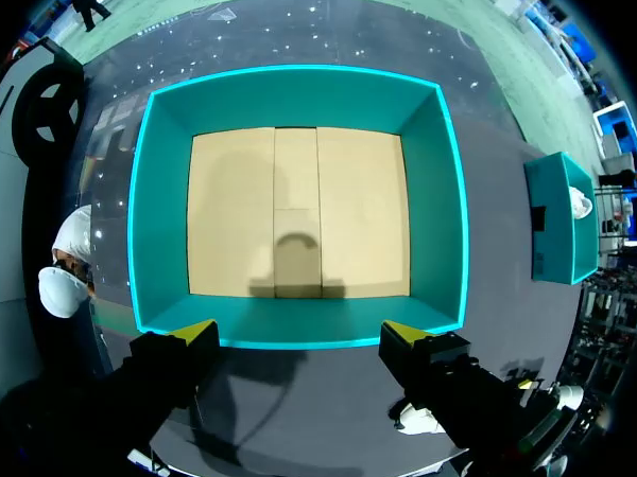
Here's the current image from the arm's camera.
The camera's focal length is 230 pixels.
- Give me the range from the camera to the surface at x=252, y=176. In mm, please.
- around 321 mm
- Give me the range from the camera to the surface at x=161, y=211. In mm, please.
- around 243 mm
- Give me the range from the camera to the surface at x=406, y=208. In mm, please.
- around 339 mm
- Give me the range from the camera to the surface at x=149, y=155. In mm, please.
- around 202 mm
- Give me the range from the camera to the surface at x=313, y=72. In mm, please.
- around 205 mm
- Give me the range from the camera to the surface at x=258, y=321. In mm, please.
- around 233 mm
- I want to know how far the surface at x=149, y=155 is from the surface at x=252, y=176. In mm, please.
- around 158 mm
